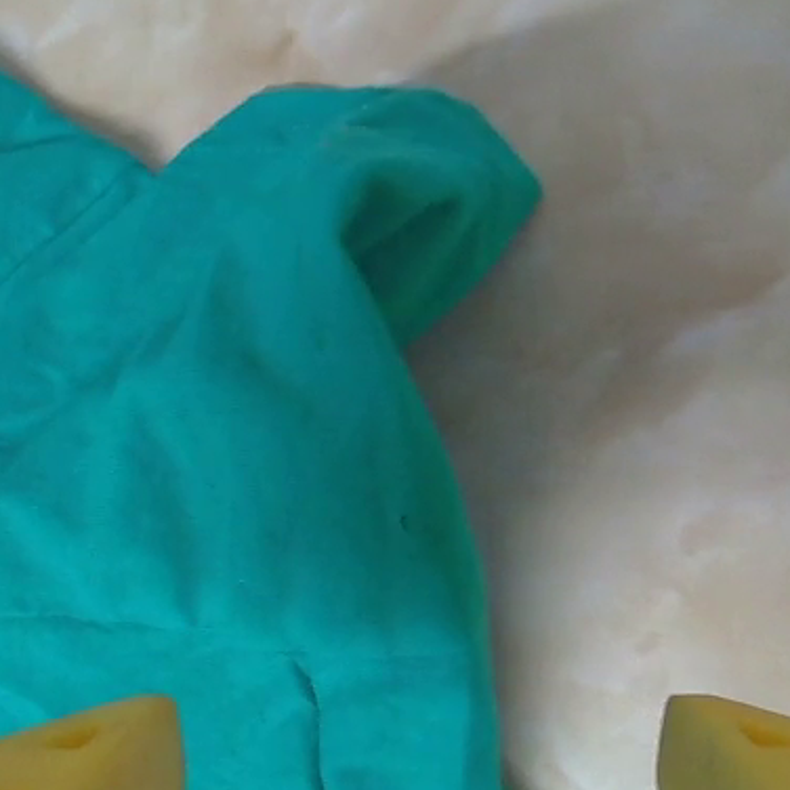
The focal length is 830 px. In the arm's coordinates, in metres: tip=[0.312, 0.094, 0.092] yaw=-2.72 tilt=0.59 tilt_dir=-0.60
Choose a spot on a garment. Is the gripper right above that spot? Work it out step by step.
Garment: pixel (148, 467)
Spot straight below the gripper: (549, 612)
Offset right in the picture: about -0.064 m
Offset up in the picture: about 0.030 m
Picture right, in the arm's axes = (cos(yaw), sin(yaw)) = (cos(-2.72), sin(-2.72)) = (-0.912, -0.409)
Picture up, in the arm's axes = (-sin(yaw), cos(yaw)) = (0.409, -0.912)
Move = offset right * picture right + offset up * picture up = -0.064 * (-0.912, -0.409) + 0.030 * (0.409, -0.912) = (0.071, -0.001) m
Goal = tip + move = (0.312, 0.094) + (0.071, -0.001) = (0.383, 0.093) m
Distance to move = sqrt(0.071^2 + (-0.001)^2) = 0.071 m
Lined up (within 0.02 m)? 0.071 >= 0.02, so no
